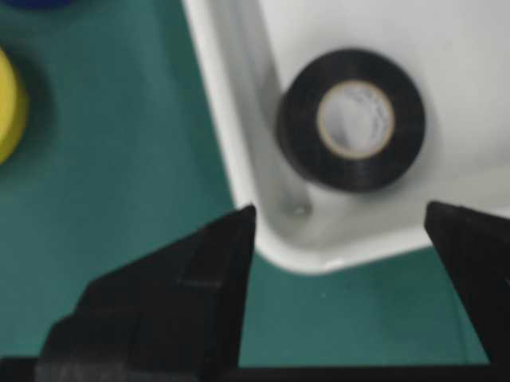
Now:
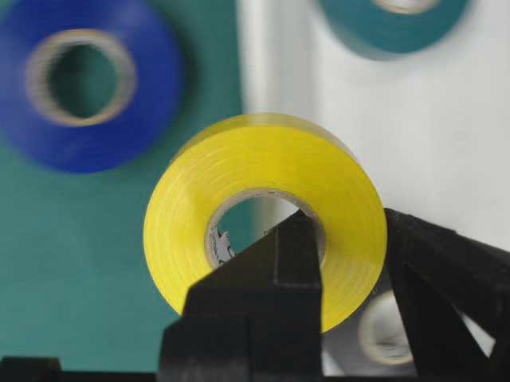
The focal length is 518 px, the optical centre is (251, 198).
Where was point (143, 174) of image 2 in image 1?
[106, 16]
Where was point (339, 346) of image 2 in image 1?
[298, 157]
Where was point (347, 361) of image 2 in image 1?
[308, 173]
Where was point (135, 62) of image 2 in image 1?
out of view
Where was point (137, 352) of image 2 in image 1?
[107, 181]
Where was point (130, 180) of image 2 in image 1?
[94, 21]
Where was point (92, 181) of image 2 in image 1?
[60, 22]
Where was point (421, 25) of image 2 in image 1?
out of view
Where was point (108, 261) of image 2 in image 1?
[77, 94]
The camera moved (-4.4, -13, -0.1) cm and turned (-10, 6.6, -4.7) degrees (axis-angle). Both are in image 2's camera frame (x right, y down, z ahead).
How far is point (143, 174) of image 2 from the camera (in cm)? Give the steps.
Match in image 1: (106, 16)
Lens distortion: small
Without the rotation = (106, 16) rotated by (10, -6.6, 4.7) degrees = (45, -120)
Disparity in y = -120 - 174 = -294 px
Pixels from centre = -120 - 198 = -318 px
Depth = (focal length × move down - pixels from centre × move ahead) / disparity = (518 × (-13) - (-318) × (-0.1)) / (-294) = (-6734 - 31.8) / (-294) = -6765.8 / (-294) = 23.0 cm
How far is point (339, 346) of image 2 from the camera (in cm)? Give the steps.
Match in image 1: (298, 157)
Lens distortion: small
Without the rotation = (298, 157) rotated by (10, -6.6, 4.7) degrees = (246, 66)
Disparity in y = 66 - 346 = -280 px
Pixels from centre = 66 - 198 = -132 px
Depth = (focal length × move down - pixels from centre × move ahead) / disparity = (518 × (-13) - (-132) × (-0.1)) / (-280) = (-6734 - 13.2) / (-280) = -6747.2 / (-280) = 24.1 cm
